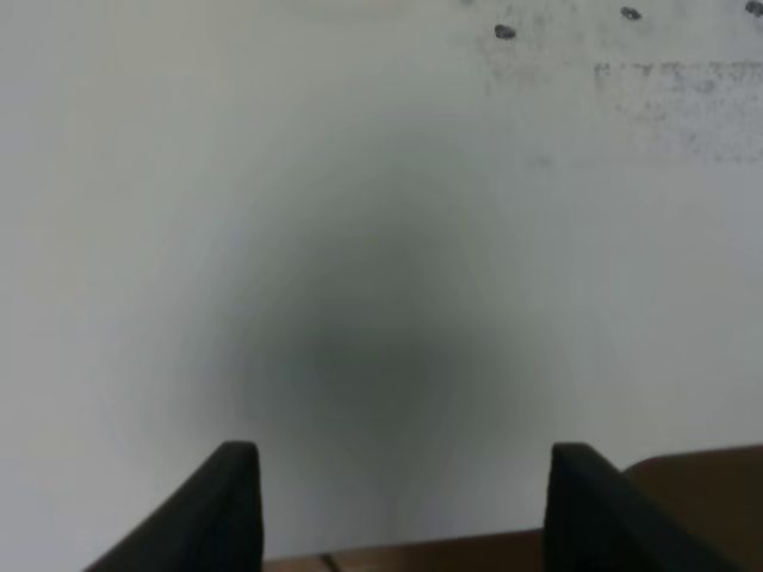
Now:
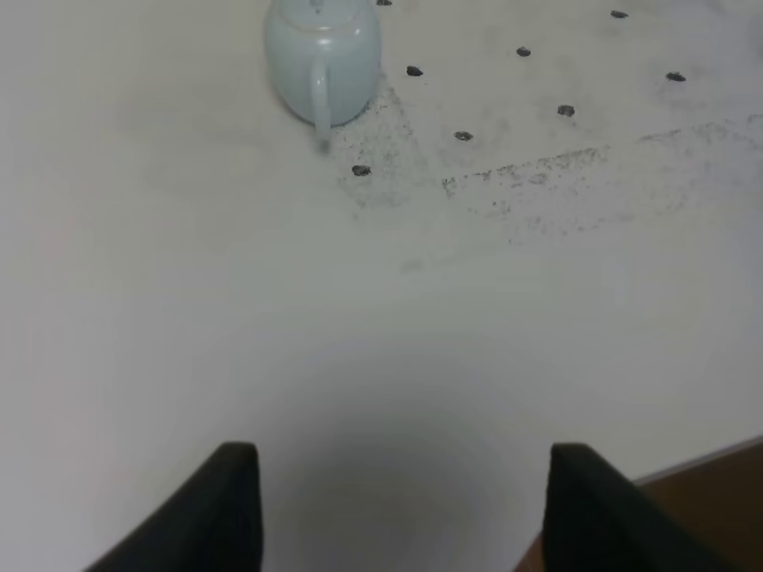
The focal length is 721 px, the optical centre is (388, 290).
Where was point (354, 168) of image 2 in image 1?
[498, 28]
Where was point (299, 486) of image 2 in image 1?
[381, 377]
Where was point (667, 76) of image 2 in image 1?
out of view
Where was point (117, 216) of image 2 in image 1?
[226, 30]
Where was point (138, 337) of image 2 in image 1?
[236, 180]
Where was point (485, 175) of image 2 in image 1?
[646, 69]
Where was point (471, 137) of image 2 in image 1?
[639, 17]
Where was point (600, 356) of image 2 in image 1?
[721, 310]
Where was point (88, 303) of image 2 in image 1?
[187, 128]
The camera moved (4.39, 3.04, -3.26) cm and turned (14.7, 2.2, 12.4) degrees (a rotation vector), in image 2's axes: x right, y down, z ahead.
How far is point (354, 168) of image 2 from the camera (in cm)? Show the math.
In image 1: (498, 28)
Lens distortion: small
With the camera's turn undone = (498, 28) rotated by (-14.7, -2.2, -12.4) degrees = (428, 210)
Disparity in x = 428 - 354 = 74 px
Pixels from centre = 428 - 388 = 40 px
Depth = (focal length * move right - pixels from centre * move ahead) / disparity = (721 * 4.39 - 40 * (-3.26)) / 74 = (3165.19 - (-130.4)) / 74 = 3295.59 / 74 = 44.5 cm
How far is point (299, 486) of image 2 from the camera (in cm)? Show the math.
In image 1: (381, 377)
Lens distortion: small
With the camera's turn undone = (381, 377) rotated by (-14.7, -2.2, -12.4) degrees = (393, 576)
Disparity in x = 393 - 299 = 94 px
Pixels from centre = 393 - 388 = 5 px
Depth = (focal length * move right - pixels from centre * move ahead) / disparity = (721 * 4.39 - 5 * (-3.26)) / 94 = (3165.19 - (-16.3)) / 94 = 3181.49 / 94 = 33.8 cm
